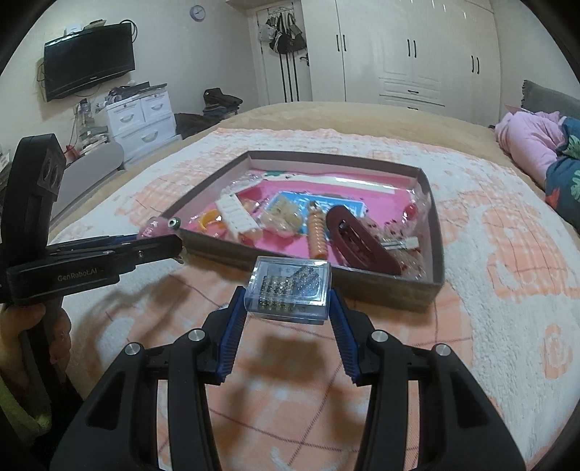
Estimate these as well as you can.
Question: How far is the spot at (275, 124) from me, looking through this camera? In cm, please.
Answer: It's roughly 75 cm from the lens.

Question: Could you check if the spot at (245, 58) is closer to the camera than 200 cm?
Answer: Nope

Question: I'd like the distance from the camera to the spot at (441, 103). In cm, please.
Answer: It's roughly 171 cm from the lens.

